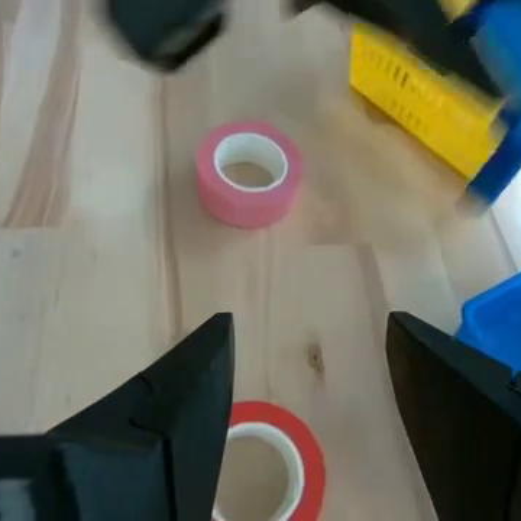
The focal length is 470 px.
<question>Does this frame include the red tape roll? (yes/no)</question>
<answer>Yes</answer>
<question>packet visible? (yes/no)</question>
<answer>No</answer>
